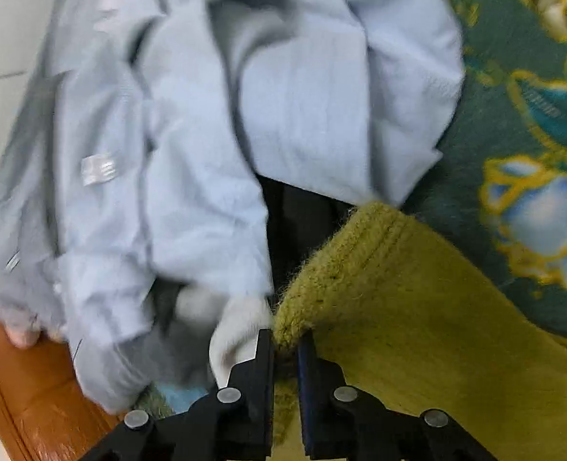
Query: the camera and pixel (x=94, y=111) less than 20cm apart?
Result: yes
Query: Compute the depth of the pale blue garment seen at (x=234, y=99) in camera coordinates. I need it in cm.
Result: 12.2
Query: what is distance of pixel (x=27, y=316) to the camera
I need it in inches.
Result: 28.8
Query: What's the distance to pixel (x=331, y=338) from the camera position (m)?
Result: 0.116
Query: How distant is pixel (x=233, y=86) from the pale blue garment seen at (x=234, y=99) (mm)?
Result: 6
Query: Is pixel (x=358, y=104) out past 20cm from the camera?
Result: no
